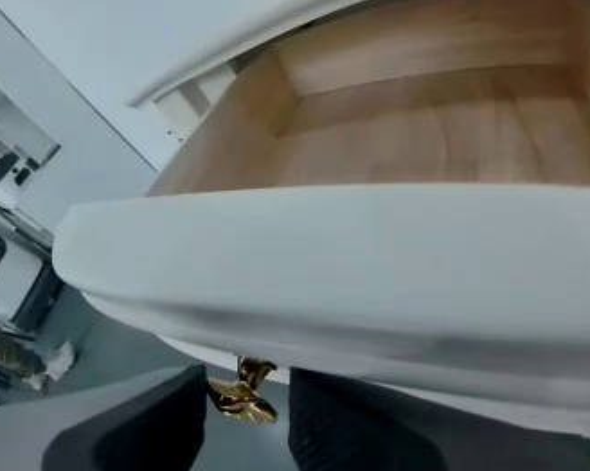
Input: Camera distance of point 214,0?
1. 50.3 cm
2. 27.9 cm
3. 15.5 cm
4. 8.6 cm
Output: 1.
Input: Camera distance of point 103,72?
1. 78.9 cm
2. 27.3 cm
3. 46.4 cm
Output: 1.
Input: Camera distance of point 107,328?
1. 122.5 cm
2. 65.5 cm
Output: 1.
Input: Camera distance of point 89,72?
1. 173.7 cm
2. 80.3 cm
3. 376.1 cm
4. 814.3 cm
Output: 2.
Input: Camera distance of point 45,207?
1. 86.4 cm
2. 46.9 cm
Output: 1.
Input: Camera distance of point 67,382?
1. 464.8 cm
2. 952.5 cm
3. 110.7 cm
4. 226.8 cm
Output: 3.
